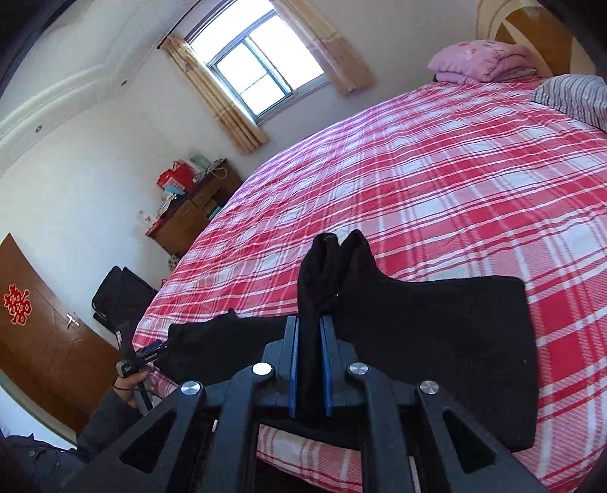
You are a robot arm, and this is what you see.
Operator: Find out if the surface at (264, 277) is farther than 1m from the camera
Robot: Nope.
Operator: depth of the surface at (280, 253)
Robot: 0.489m.
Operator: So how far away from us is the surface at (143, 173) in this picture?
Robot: 2.149m.
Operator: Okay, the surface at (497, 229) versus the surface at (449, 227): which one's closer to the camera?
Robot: The surface at (497, 229).
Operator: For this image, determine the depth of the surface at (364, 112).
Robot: 1.133m.
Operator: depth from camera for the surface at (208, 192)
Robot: 2.294m.
